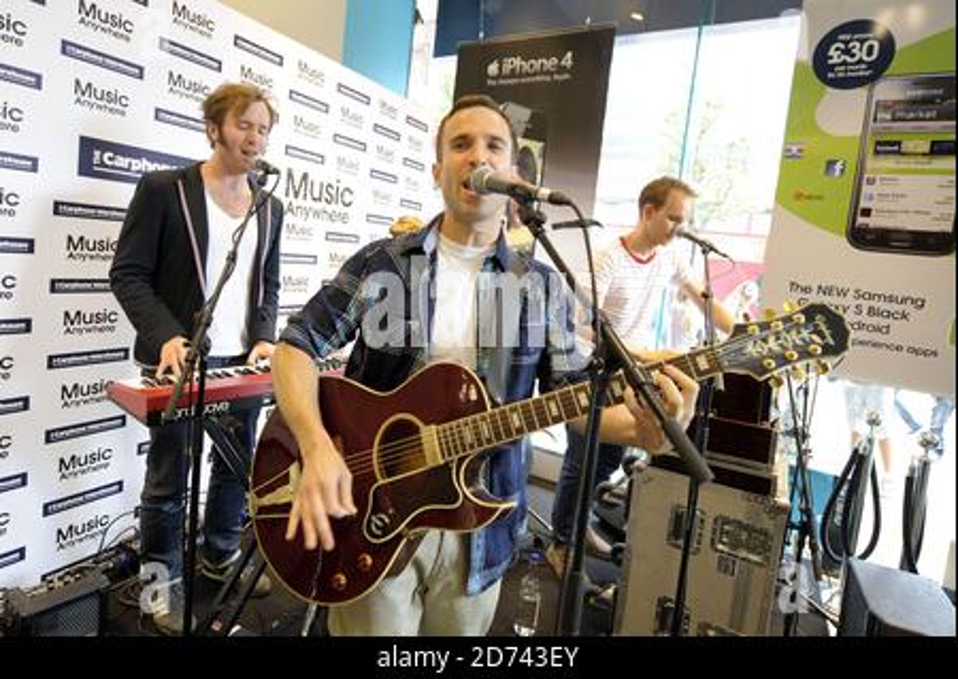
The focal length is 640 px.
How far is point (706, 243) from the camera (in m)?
2.436
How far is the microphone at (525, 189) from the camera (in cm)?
122.4
